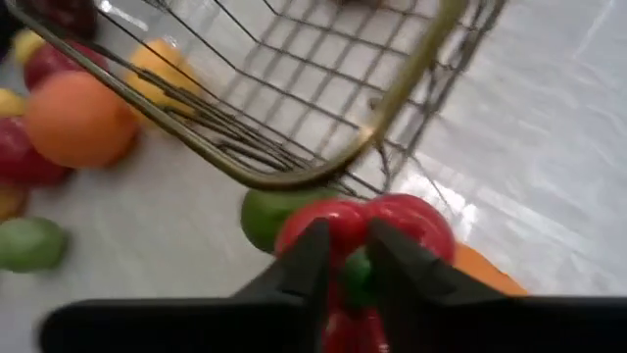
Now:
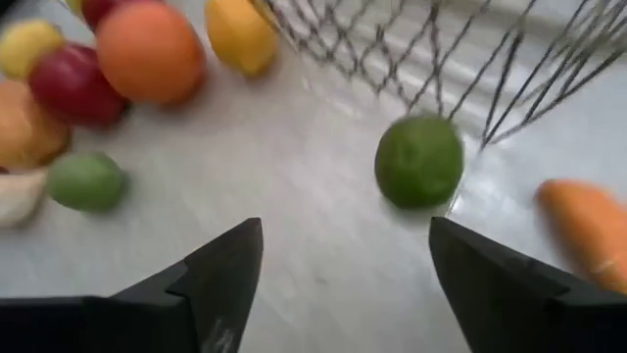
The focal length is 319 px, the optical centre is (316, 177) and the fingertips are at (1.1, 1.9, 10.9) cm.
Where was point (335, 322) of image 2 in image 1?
out of view
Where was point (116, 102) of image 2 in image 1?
[56, 165]
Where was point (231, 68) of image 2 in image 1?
[158, 125]
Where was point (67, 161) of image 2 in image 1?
[8, 228]
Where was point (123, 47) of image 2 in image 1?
[48, 123]
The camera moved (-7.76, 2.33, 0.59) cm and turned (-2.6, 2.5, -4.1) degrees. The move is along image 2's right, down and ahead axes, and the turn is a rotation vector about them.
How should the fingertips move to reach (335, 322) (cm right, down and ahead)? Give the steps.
Match in image 1: out of view, so can't triangulate
Estimated depth ≈ 18.8 cm
Right of the camera = (x - centre x) · depth / focal length = (335 - 316) · 18.8 / 319 = 1.1 cm
Down from the camera = (y - centre y) · depth / focal length = (322 - 177) · 18.8 / 319 = 8.5 cm
From the fingertips = (right, down, depth) - fingertips = (1.1, 8.5, 18.8) - (1.1, 1.9, 10.9) = (0.0, 6.6, 7.9) cm
Between the fingers? no
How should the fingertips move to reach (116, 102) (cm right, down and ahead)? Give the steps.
Match in image 1: (56, 165)
Lens distortion: small
With the camera's turn undone = (56, 165) rotated by (2.6, -2.5, 4.1) degrees = (33, 130)
Shift in x = 33 - 116 = -83 px
Pixels from centre = 33 - 316 = -283 px
Depth = (focal length · move right - pixels from centre · move ahead) / shift = (319 · (-7.76) - (-283) · 0.59) / (-83) = (-2475.44 - (-166.97)) / (-83) = -2308.47 / (-83) = 27.8 cm
Right of the camera ≈ -17.7 cm
Down from the camera ≈ -6.6 cm
From the fingertips = (right, down, depth) - fingertips = (-17.7, -6.6, 27.8) - (1.1, 1.9, 10.9) = (-18.8, -8.5, 16.9) cm
Between the fingers? no
